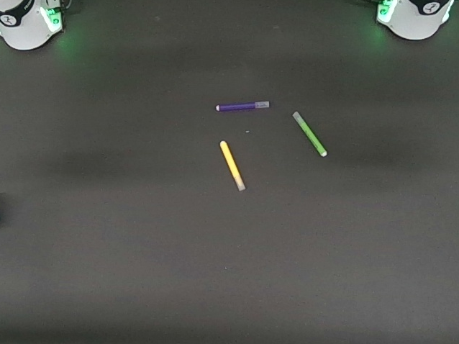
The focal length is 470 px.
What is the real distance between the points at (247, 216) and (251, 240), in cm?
5.6
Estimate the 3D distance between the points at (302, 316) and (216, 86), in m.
0.596
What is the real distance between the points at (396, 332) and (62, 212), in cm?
78.0
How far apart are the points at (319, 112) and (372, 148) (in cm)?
15.5
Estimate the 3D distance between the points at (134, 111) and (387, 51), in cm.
67.1
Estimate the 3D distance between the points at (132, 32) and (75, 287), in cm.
68.3
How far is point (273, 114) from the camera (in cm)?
116.8
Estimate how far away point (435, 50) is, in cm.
121.3
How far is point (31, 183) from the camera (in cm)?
112.9
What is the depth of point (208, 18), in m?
1.266
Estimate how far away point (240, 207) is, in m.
1.088
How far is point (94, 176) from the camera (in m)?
1.131
